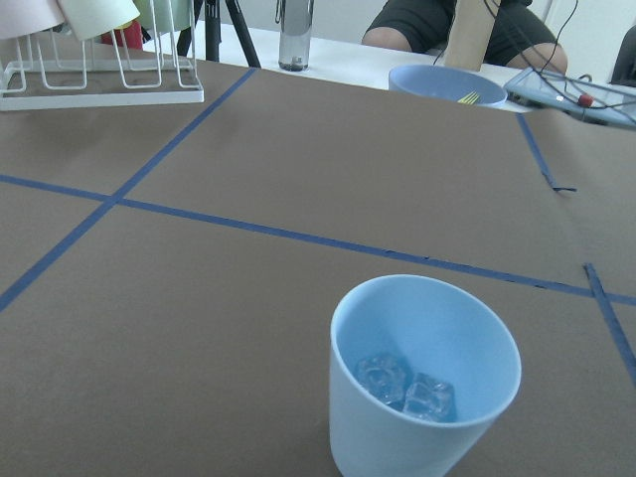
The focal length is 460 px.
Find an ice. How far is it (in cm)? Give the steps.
Pixel: (429, 399)
Edge pixels: (407, 392), (454, 404)
Span in the image = sqrt((454 - 407)^2 + (404 - 392)^2) = 49 px
Actual span: about 2.3 cm
Depth = focal length * actual span / span in the image = 460 * 2.3 / 49 = 21.6 cm
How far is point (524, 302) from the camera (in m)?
0.344
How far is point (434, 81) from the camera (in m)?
0.840
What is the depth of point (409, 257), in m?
0.374
